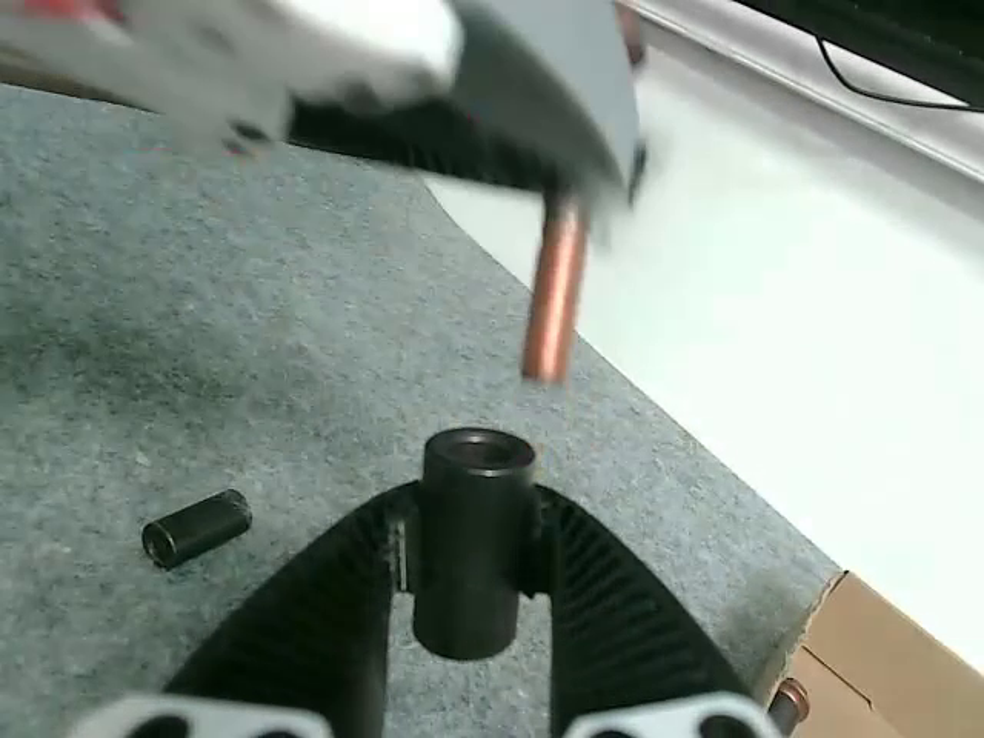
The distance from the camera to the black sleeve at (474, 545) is 11.3 cm.
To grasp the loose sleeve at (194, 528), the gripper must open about 1.8 cm.
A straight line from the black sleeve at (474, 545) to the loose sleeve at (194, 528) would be 17.3 cm long.
